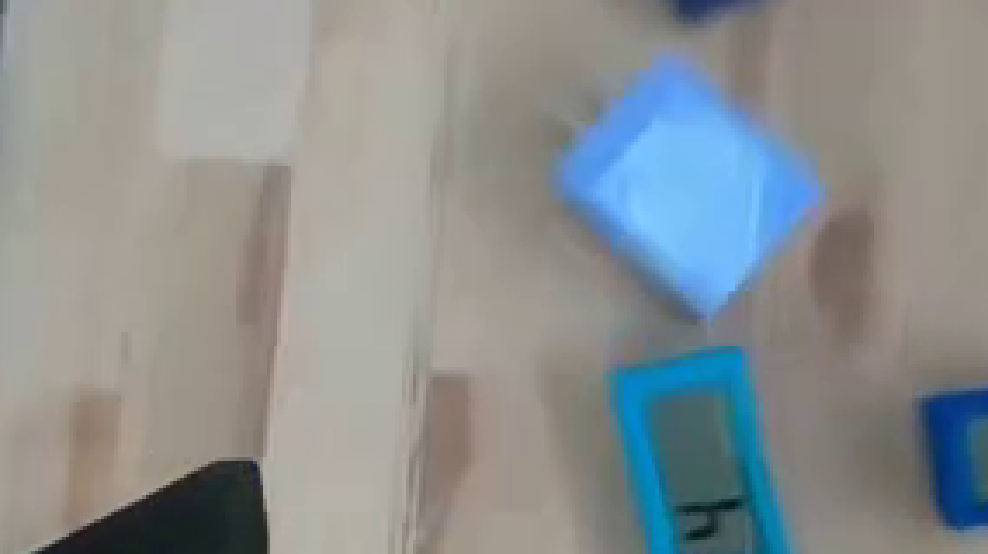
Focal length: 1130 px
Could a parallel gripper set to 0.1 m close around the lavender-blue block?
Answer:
yes
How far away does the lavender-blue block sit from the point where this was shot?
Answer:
around 0.285 m
